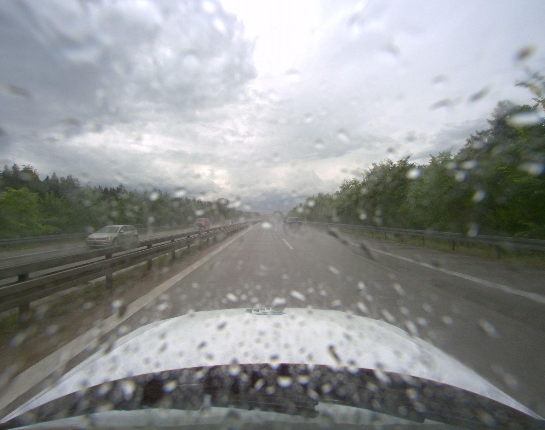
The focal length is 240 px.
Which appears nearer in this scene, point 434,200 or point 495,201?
point 495,201

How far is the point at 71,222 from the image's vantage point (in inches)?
877

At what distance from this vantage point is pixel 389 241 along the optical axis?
15621mm

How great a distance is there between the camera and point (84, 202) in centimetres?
2580

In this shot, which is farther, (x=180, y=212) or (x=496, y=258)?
(x=180, y=212)

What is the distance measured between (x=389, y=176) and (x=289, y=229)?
1021 centimetres

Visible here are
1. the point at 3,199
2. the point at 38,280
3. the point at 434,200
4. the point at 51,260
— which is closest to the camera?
the point at 38,280

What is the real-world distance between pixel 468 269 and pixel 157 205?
43.1 m

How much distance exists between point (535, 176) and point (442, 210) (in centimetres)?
726

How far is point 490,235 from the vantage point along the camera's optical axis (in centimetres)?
906

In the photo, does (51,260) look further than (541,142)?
No

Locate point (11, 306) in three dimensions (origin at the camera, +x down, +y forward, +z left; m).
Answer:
(1.19, 3.06, 3.43)

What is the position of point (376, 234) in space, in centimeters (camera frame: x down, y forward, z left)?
(156, 2037, -843)

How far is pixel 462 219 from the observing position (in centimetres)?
1411

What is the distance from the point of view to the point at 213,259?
9.02 metres

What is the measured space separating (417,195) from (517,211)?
552 cm

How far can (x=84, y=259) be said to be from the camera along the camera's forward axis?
15.4ft

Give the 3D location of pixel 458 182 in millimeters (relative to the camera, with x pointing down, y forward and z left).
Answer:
(-1826, 14391, -10516)

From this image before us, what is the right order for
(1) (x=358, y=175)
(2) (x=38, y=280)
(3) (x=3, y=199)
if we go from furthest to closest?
(1) (x=358, y=175) > (3) (x=3, y=199) > (2) (x=38, y=280)

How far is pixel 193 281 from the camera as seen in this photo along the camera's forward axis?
590 centimetres

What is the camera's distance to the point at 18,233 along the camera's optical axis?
1791 cm

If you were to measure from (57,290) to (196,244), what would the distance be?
1218cm

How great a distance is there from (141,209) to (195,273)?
113 ft
